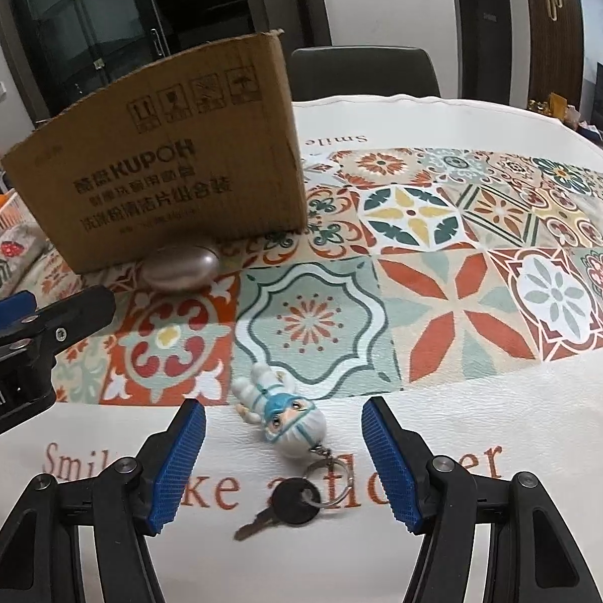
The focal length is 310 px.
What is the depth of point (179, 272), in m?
0.197
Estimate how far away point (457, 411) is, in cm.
13.1
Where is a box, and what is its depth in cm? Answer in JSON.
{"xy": [186, 146], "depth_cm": 16.6}
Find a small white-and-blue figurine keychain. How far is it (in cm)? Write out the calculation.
Pixel: (292, 423)
Edge pixels: (275, 449), (323, 414)
Apparent span = sqrt((323 - 275)^2 + (449 - 414)^2) = 59 px
Real span: about 2.5 cm
Distance = focal length * real span / apparent span = 310 * 2.5 / 59 = 13.1 cm
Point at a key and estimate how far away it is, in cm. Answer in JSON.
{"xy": [287, 507], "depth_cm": 11.8}
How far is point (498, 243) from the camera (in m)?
0.191
